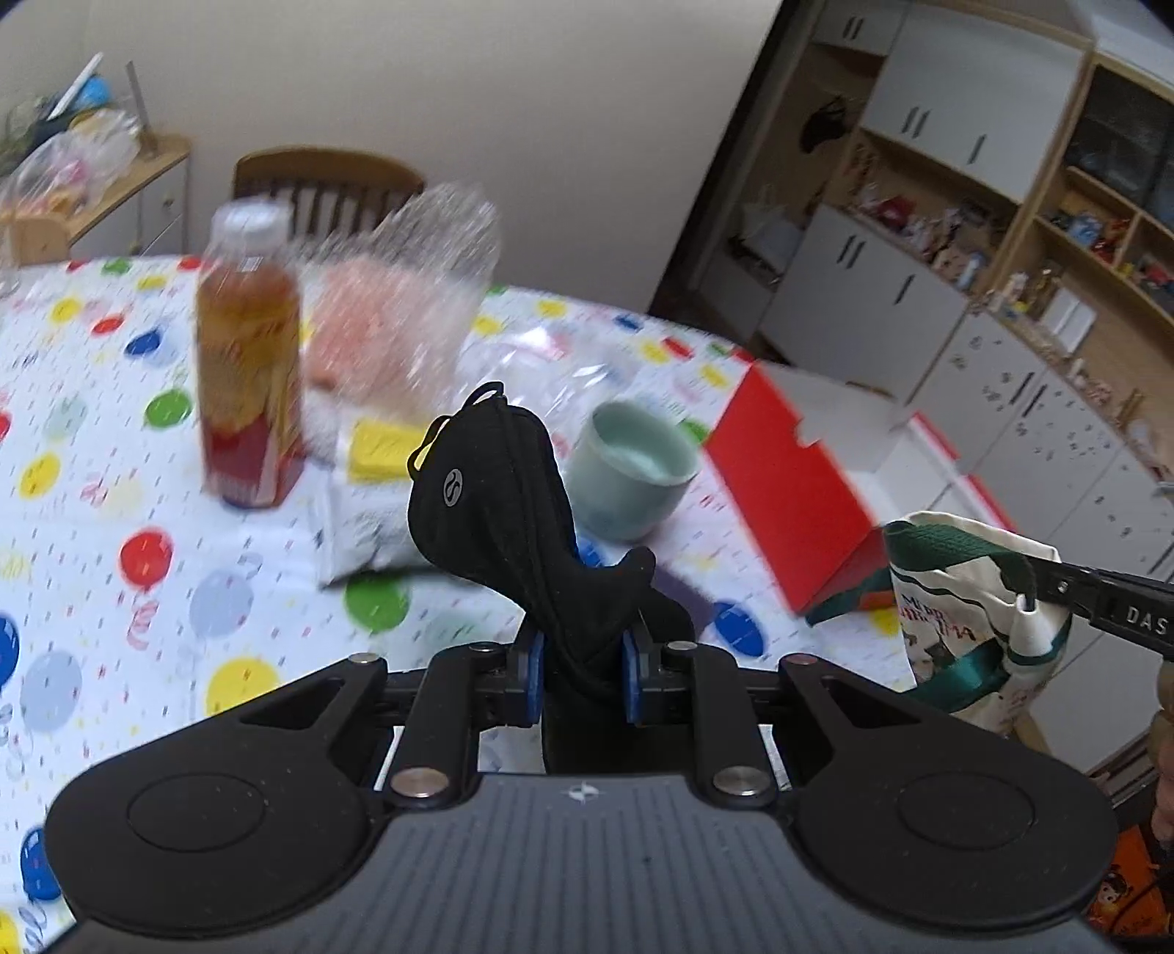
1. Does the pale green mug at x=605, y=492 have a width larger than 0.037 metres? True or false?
true
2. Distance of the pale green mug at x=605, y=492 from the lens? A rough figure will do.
Estimated at 37 centimetres.
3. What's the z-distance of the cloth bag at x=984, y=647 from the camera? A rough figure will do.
I'd estimate 19 centimetres.
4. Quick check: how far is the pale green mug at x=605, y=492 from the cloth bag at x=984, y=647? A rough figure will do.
Close to 26 centimetres.
